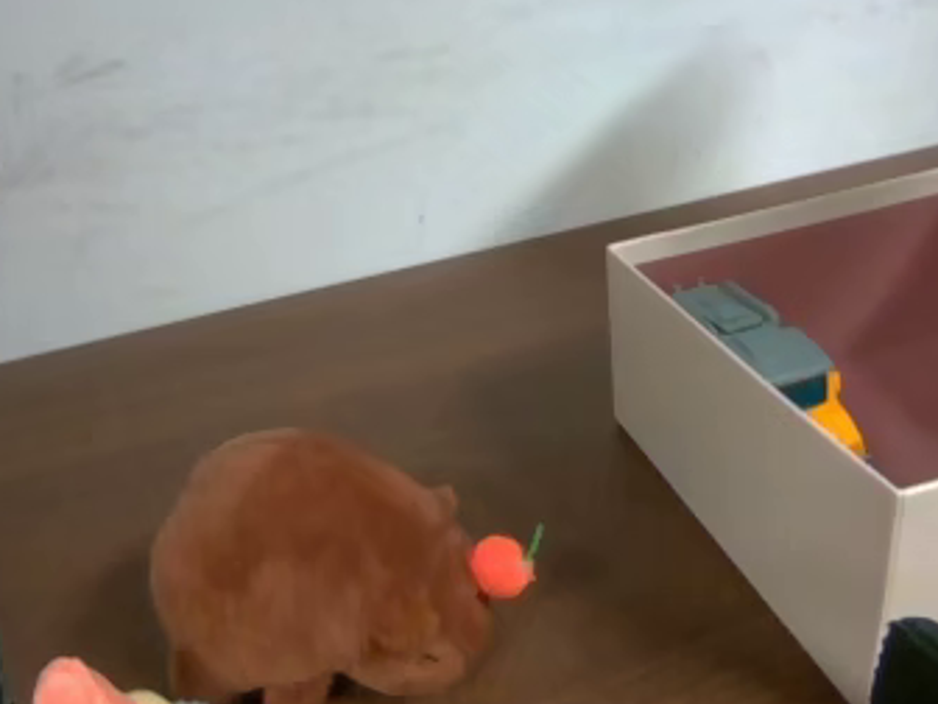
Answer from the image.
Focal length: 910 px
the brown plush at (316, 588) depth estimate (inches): 11.2
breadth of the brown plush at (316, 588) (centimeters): 10.5
